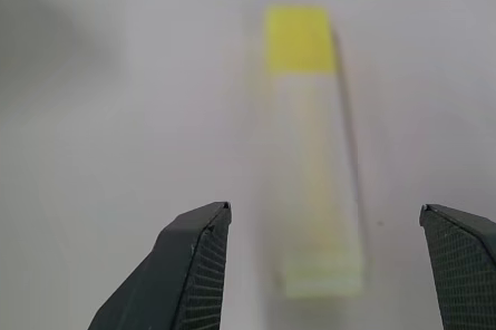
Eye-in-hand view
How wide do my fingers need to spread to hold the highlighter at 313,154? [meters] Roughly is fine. 0.03
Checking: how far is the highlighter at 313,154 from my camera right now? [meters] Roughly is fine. 0.15
